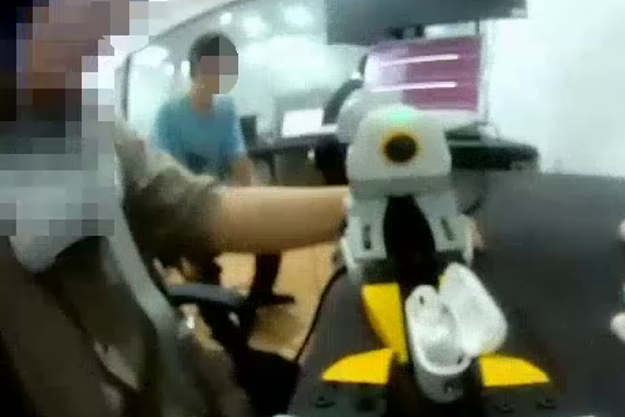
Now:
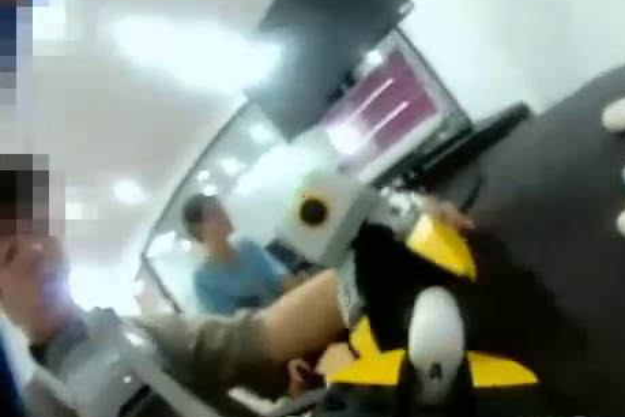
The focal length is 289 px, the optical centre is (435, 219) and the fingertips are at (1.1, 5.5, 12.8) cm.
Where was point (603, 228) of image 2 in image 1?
[595, 314]
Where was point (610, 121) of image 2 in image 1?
out of view
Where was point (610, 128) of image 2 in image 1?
out of view
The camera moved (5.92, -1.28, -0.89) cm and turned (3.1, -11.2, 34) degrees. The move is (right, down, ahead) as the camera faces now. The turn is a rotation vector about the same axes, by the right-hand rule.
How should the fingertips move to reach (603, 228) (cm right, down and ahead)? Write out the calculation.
In image 1: (595, 314)
Lens distortion: too large to triangulate
Depth by eye ~ 14.8 cm
Right of the camera ~ 9.8 cm
Down from the camera ~ 0.5 cm
Offset = (right, down, depth) - fingertips = (9.8, 0.5, 14.8) - (1.1, 5.5, 12.8) = (8.7, -5.0, 2.0) cm
Between the fingers? no
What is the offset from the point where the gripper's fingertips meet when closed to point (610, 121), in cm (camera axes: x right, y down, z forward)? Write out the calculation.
In image 1: out of view, so can't triangulate
Depth by eye ~ 23.2 cm
Right of the camera ~ 17.0 cm
Down from the camera ~ -9.5 cm
Offset = (right, down, depth) - fingertips = (17.0, -9.5, 23.2) - (1.1, 5.5, 12.8) = (15.9, -15.0, 10.4) cm
Between the fingers? no
